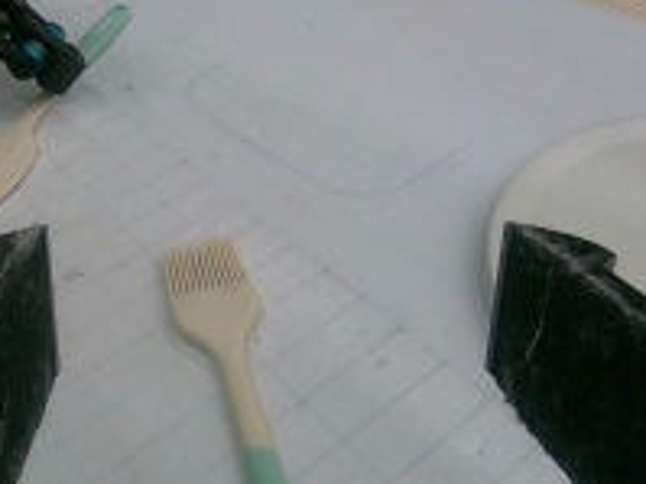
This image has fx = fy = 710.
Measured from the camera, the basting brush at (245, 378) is 0.239 metres away.
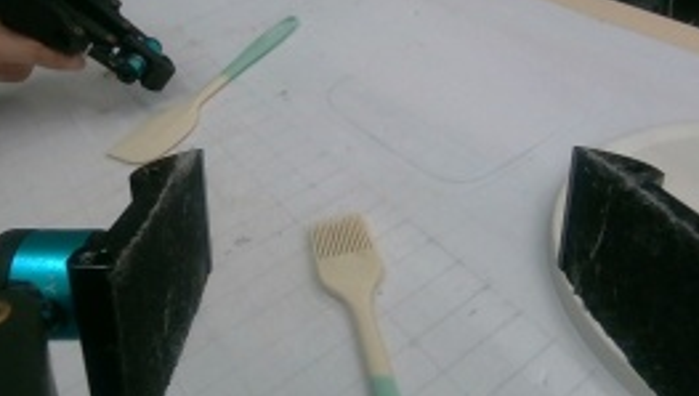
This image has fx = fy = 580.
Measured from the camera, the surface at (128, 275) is 0.071 metres away.
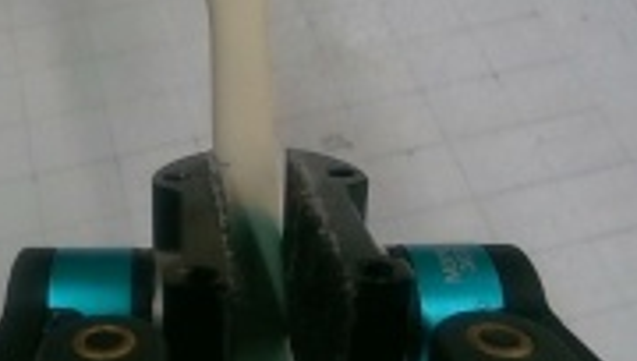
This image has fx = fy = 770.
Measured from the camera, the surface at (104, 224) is 0.208 metres away.
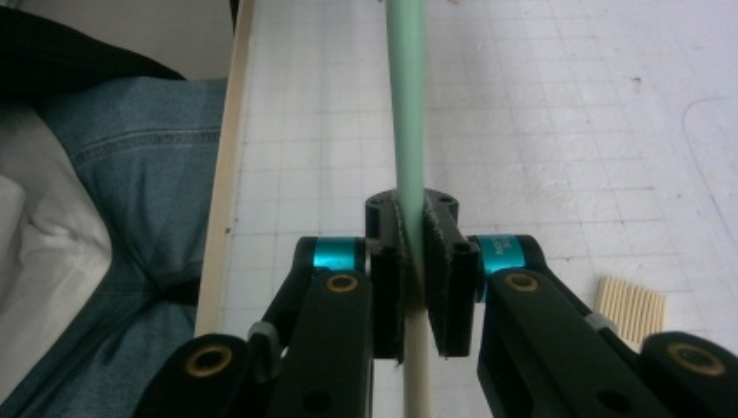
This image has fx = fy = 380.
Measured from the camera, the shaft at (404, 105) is 0.085 metres away.
